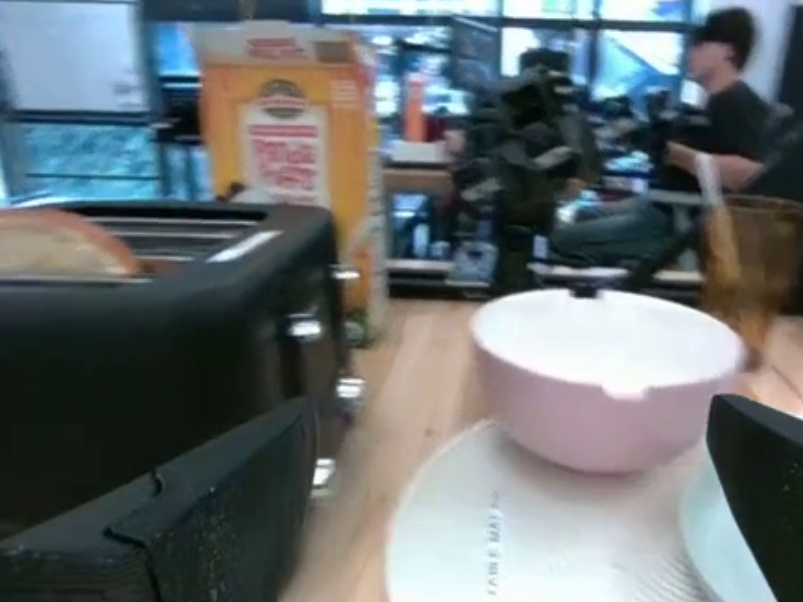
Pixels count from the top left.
<question>Which should be considered closer to the gripper's fingertips, the bowl at column 608, row 362 or the plate at column 538, row 560?</question>
<answer>The plate.</answer>
<question>Pretend the robot grabs the plate at column 538, row 560 and brings it to the bread slice at column 24, row 240. Does the gripper carry it left or right in the frame?</question>
<answer>Left.</answer>
<question>Looking at the picture, is the bowl at column 608, row 362 down or up from the bread slice at column 24, row 240? Just say which.</question>
<answer>Down.</answer>
<question>i need to know: does the bowl at column 608, row 362 go farther from the camera or closer to the camera when it's moved to the bread slice at column 24, row 240?</question>
<answer>Closer.</answer>
